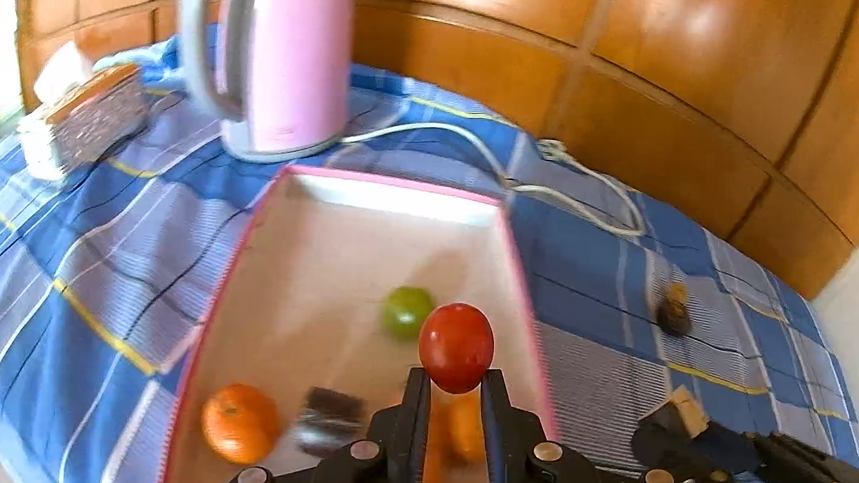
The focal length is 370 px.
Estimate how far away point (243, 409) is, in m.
0.136
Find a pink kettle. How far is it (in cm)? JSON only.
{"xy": [288, 39], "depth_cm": 24.1}
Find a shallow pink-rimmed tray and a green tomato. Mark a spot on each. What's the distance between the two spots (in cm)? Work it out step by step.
Shallow pink-rimmed tray: pixel (476, 264), depth ≈ 28.9 cm
Green tomato: pixel (406, 310), depth ≈ 21.0 cm
Gap across the image ≈ 5.4 cm
Depth gap = 28.9 - 21.0 = 7.9 cm
Distance = √(gap across the image² + depth gap²) = √(5.4² + 7.9²) = 9.6 cm
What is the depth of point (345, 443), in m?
0.143
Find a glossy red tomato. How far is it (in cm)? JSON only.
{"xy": [456, 348], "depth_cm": 11.7}
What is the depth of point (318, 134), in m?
0.328
